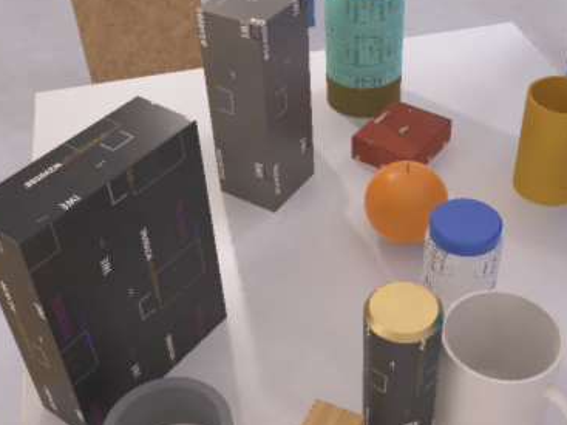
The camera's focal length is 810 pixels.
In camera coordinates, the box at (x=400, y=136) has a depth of 84.5 centimeters.
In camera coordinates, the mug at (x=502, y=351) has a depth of 62.5 centimeters.
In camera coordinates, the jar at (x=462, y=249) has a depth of 62.1 centimeters.
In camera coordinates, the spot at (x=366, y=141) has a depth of 84.2 centimeters.
